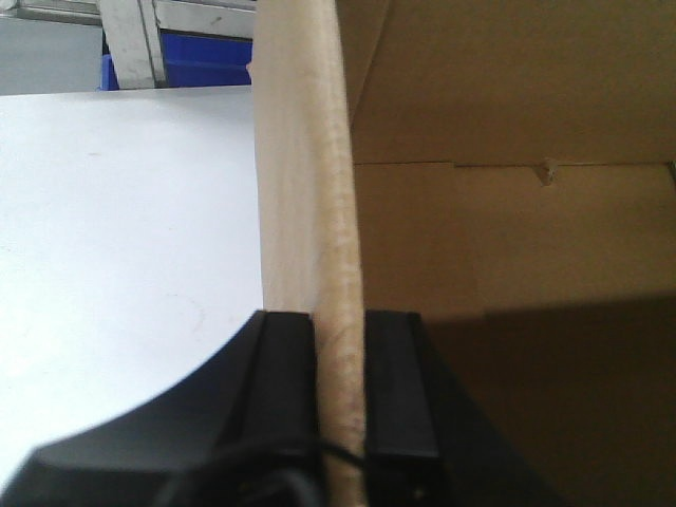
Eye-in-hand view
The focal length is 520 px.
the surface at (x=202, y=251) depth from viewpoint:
57 cm
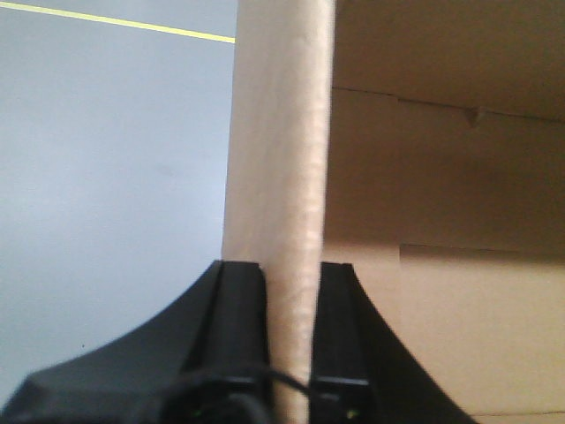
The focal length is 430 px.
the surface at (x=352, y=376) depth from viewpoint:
7 cm
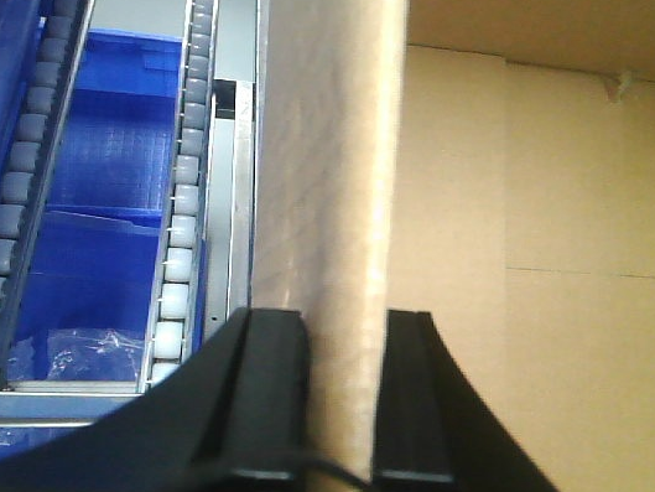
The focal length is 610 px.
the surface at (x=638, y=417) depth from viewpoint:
36 cm
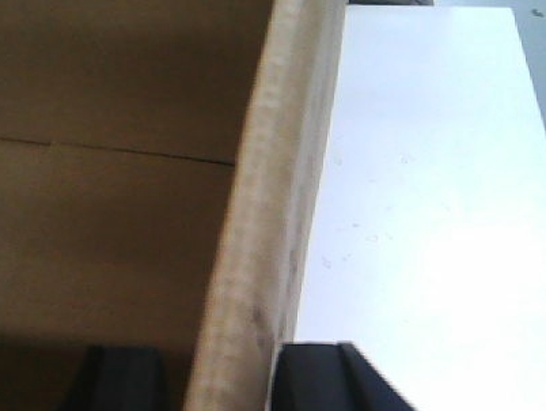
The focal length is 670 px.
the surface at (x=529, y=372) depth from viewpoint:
51 cm
